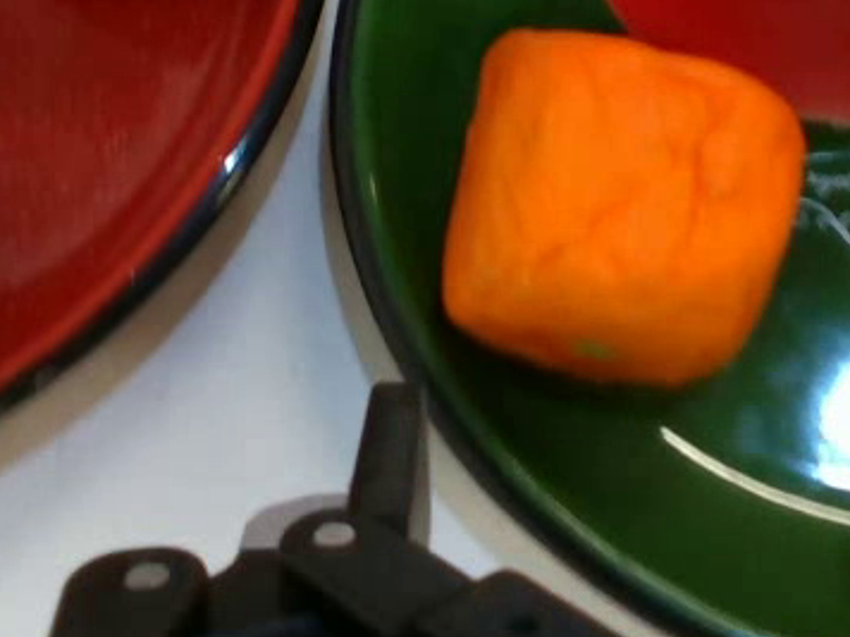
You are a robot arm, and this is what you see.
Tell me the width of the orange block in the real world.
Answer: 5.7 cm
